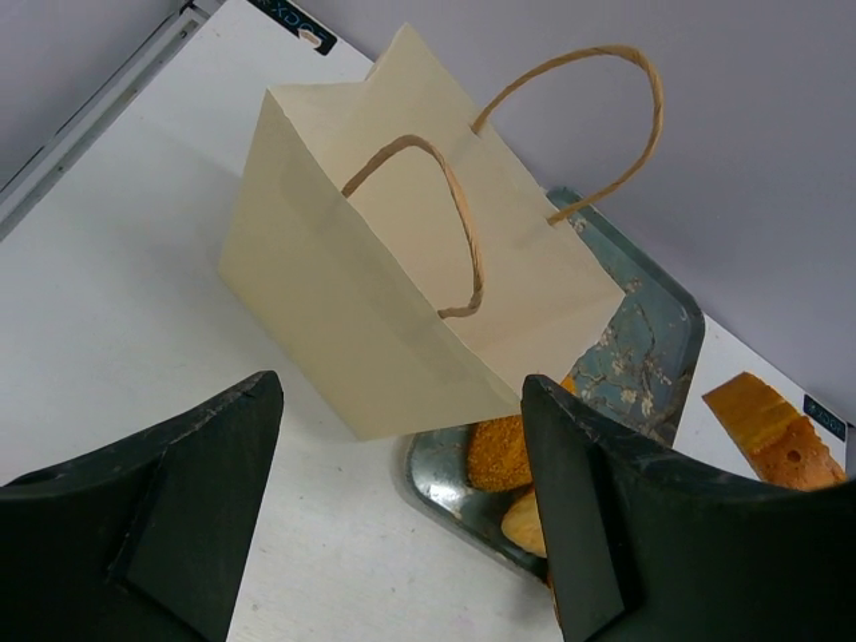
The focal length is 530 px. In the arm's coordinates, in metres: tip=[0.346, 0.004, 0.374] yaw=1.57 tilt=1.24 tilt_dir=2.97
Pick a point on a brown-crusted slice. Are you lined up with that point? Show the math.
Brown-crusted slice: at (498, 460)
Going straight down, the gripper lands at: (228, 457)
Offset right in the picture ≈ 0.248 m
Offset up in the picture ≈ 0.003 m
Picture right, in the arm's axes = (cos(yaw), sin(yaw)) = (cos(1.57), sin(1.57)) = (0.001, 1.000)
Picture up, in the arm's axes = (-sin(yaw), cos(yaw)) = (-1.000, 0.001)
Move = offset right * picture right + offset up * picture up = 0.248 * (0.001, 1.000) + 0.003 * (-1.000, 0.001) = (-0.003, 0.248) m
Target = tip + move = (0.346, 0.004) + (-0.003, 0.248) = (0.343, 0.252) m
Distance to move = sqrt((-0.003)^2 + 0.248^2) = 0.248 m
Lined up (within 0.02 m)? 0.248 >= 0.02, so no
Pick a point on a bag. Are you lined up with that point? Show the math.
Bag: at (345, 274)
Going straight down, the gripper lands at: (228, 457)
Offset right in the picture ≈ 0.031 m
Offset up in the picture ≈ 0.099 m
Picture right, in the arm's axes = (cos(yaw), sin(yaw)) = (cos(1.57), sin(1.57)) = (0.001, 1.000)
Picture up, in the arm's axes = (-sin(yaw), cos(yaw)) = (-1.000, 0.001)
Move = offset right * picture right + offset up * picture up = 0.031 * (0.001, 1.000) + 0.099 * (-1.000, 0.001) = (-0.099, 0.031) m
Target = tip + move = (0.346, 0.004) + (-0.099, 0.031) = (0.247, 0.035) m
Distance to move = sqrt((-0.099)^2 + 0.031^2) = 0.104 m
Lined up (within 0.02 m)? 0.104 >= 0.02, so no
